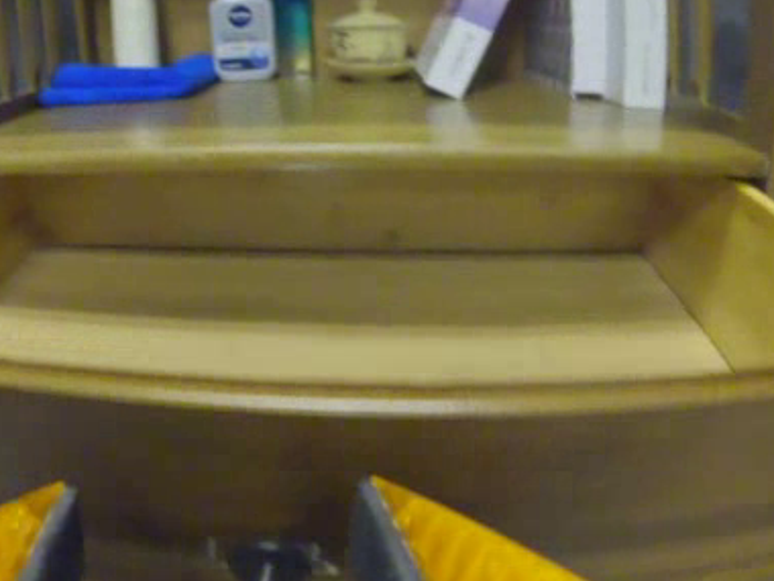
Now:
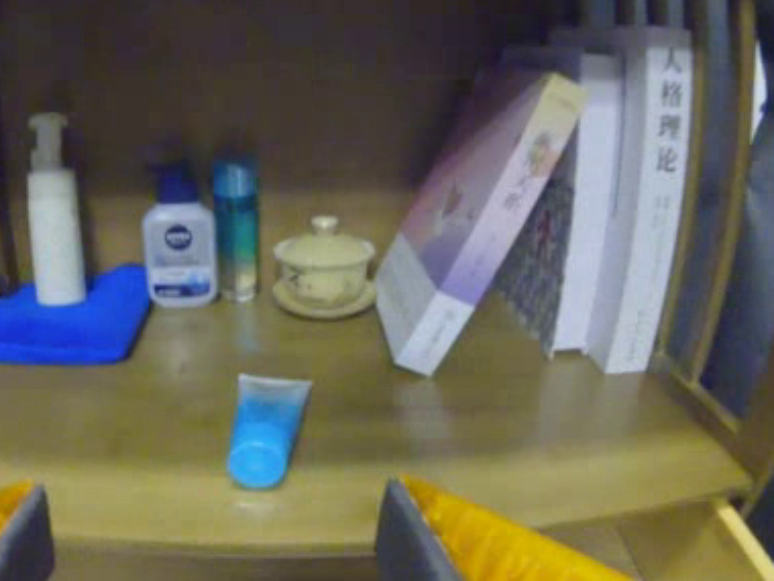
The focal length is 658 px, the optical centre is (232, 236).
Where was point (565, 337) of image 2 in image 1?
[584, 81]
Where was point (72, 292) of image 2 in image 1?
[147, 61]
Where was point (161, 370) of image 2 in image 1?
[222, 104]
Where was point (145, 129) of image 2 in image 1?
out of view
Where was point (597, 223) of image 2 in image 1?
out of view
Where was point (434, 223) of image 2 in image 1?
out of view
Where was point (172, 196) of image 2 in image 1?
out of view
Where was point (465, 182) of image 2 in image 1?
out of view
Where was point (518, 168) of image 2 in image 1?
out of view
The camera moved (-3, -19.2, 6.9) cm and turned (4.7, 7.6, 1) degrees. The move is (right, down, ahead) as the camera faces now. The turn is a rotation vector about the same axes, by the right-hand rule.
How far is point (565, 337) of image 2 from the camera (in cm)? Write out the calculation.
Match in image 1: (584, 81)
Lens distortion: too large to triangulate
Depth by eye ≈ 43.7 cm
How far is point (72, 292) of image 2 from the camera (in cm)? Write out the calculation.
Match in image 1: (147, 61)
Lens distortion: too large to triangulate
Depth by eye ≈ 56.4 cm
